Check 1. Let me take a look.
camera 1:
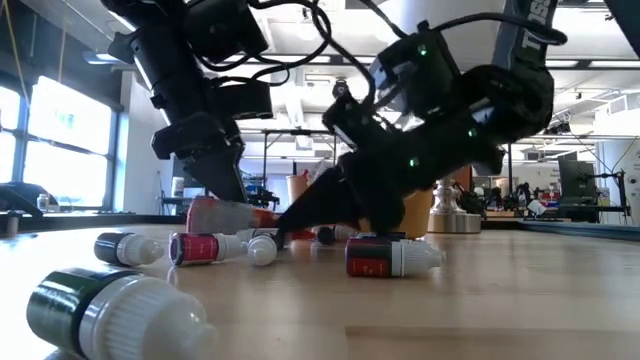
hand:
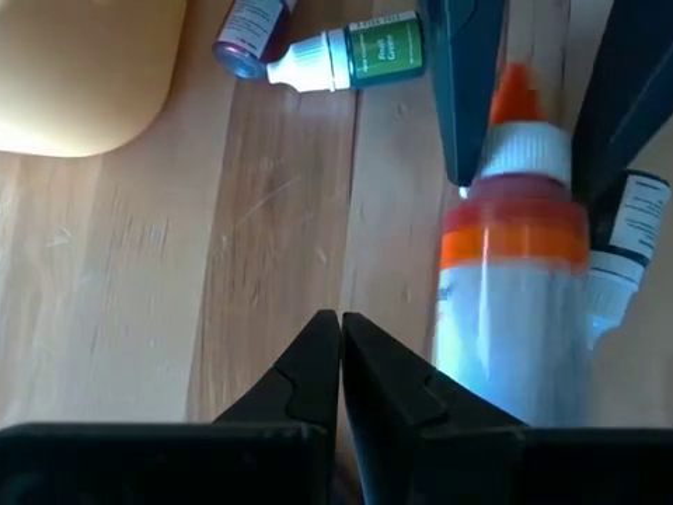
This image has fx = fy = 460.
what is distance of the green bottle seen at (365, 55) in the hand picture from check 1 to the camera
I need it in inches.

5.4 inches

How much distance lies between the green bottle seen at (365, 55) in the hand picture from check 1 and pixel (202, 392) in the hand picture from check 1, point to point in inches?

4.6 inches

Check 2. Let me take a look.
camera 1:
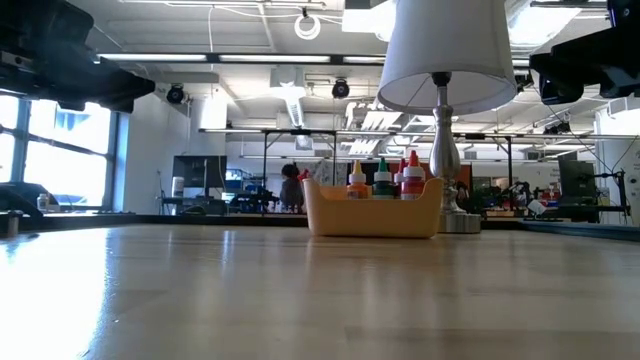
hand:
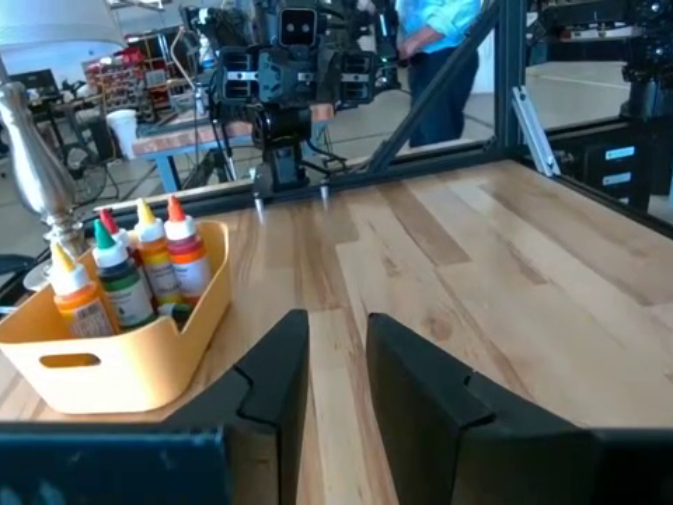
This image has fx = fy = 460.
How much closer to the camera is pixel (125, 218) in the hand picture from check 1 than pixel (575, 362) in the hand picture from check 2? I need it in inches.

6.3 inches

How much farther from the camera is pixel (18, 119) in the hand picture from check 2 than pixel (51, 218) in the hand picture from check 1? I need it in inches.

8.5 inches

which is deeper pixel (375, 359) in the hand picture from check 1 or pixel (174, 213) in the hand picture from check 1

pixel (174, 213) in the hand picture from check 1

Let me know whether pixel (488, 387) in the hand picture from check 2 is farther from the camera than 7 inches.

no

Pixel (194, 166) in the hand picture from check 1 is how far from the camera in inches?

6.0 inches

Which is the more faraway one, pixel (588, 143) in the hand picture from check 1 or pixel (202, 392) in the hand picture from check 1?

pixel (202, 392) in the hand picture from check 1

